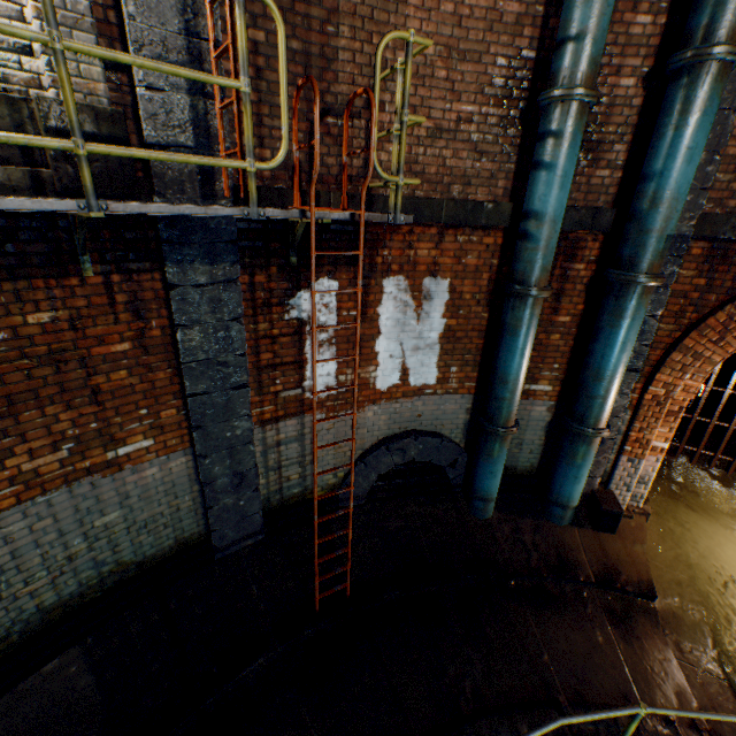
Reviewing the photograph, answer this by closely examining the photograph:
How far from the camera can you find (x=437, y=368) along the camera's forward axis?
17.8ft

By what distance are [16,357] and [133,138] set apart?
6.65ft

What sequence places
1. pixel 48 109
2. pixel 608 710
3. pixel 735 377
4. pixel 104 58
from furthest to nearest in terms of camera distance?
1. pixel 735 377
2. pixel 608 710
3. pixel 48 109
4. pixel 104 58

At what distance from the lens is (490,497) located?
581 centimetres

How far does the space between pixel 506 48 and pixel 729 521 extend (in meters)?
8.64

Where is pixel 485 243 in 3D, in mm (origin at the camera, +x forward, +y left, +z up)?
(4809, -1540, 1630)

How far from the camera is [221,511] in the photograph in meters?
4.62

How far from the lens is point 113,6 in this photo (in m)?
2.72

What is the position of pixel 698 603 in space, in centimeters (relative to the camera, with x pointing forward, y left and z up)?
(518, -465, -331)

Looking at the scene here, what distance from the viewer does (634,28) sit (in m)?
3.98

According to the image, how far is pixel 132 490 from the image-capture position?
13.1 feet

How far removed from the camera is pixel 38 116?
102 inches

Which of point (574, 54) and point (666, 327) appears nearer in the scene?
point (574, 54)

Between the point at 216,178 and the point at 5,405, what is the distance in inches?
102

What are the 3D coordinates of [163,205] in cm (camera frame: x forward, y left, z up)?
(238, 132, 105)

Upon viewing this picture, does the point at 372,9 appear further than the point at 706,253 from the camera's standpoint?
No

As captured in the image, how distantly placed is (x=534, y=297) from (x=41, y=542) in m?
5.81

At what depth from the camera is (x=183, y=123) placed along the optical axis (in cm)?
305

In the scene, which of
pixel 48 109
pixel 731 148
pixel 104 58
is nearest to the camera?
pixel 104 58

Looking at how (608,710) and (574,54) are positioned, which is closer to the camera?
(608,710)

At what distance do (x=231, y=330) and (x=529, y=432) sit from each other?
191 inches

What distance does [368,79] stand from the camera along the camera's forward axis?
3.78 m

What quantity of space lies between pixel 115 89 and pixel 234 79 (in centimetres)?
114
